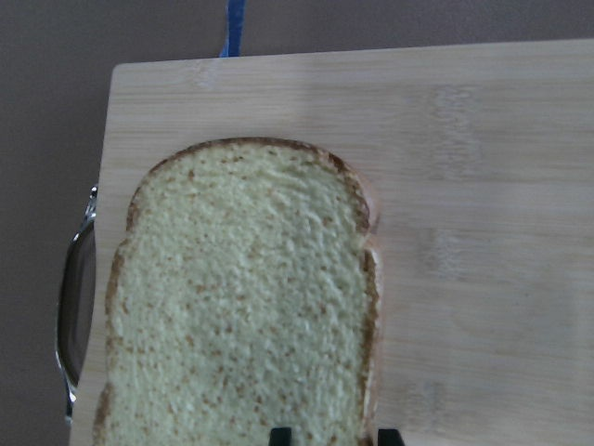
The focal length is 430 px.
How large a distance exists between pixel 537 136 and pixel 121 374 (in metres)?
0.190

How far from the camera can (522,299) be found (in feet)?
0.523

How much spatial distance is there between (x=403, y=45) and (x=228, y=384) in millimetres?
161

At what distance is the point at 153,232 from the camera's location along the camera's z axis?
7.04 inches

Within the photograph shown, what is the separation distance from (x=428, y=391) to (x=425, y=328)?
0.079 feet

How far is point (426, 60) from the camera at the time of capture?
178mm

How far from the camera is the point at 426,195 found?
17.2cm

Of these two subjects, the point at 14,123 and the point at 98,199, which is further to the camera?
the point at 14,123

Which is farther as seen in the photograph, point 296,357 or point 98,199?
point 98,199

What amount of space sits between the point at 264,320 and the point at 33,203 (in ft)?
0.525

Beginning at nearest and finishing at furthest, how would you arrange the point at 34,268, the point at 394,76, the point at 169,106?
the point at 394,76
the point at 169,106
the point at 34,268

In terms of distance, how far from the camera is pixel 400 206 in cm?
17.5

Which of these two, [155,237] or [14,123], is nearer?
[155,237]

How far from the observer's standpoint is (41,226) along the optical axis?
23.6cm

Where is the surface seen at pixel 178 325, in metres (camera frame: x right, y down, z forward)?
(-0.048, 0.042, 0.173)

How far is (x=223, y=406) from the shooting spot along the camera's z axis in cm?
16.5

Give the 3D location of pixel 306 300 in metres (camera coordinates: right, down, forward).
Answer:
(0.003, 0.030, 0.163)

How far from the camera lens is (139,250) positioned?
0.180m

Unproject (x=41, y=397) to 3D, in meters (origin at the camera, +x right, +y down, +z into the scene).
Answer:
(-0.134, 0.092, 0.223)

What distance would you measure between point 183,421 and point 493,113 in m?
0.171

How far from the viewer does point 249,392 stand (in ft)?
0.537

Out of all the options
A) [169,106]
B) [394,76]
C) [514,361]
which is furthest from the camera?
[169,106]

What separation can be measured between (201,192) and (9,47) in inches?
7.20
